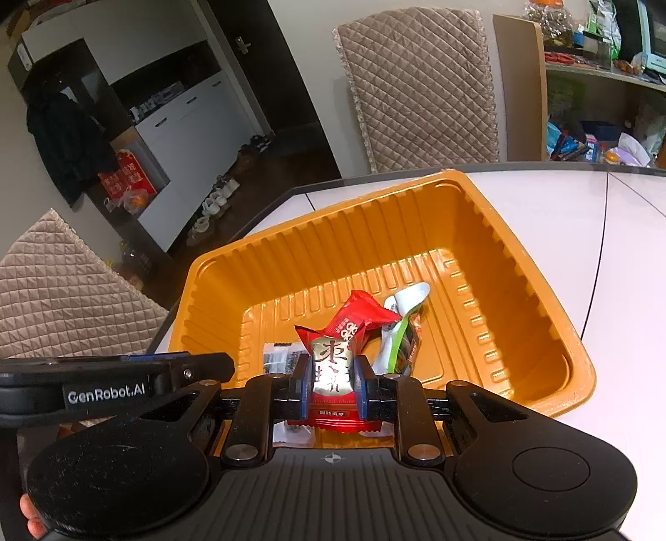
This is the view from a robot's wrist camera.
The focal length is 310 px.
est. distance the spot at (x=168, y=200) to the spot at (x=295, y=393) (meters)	2.20
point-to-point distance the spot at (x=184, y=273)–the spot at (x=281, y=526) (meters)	2.00
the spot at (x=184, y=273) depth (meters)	1.80
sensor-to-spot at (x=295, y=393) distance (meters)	0.09
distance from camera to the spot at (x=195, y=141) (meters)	2.03
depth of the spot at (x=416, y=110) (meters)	0.80
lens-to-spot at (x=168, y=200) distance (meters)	1.88
